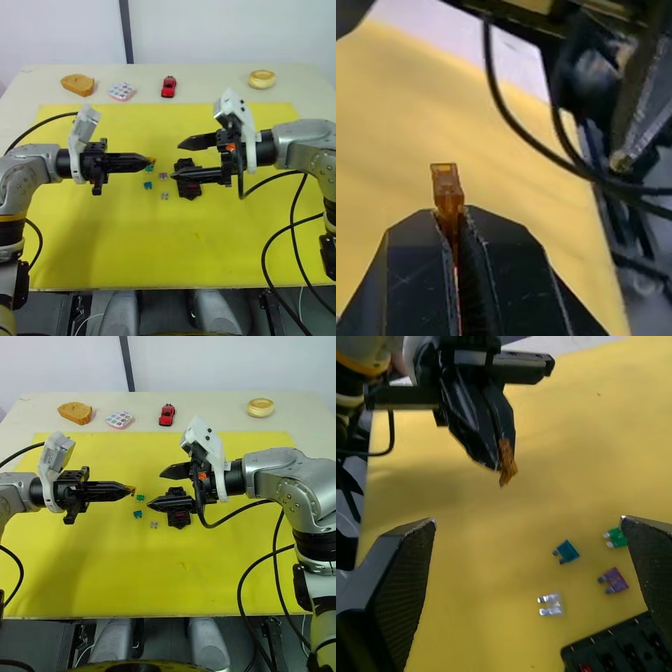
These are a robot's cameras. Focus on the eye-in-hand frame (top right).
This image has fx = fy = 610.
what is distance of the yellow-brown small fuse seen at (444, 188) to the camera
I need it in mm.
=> 99 mm
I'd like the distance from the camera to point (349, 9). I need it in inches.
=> 6.5 in
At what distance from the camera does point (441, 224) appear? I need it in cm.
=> 9.0 cm
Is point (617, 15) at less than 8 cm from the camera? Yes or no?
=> no
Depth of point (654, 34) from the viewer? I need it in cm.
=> 16.5 cm
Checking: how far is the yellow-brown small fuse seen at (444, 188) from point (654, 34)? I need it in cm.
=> 8.9 cm
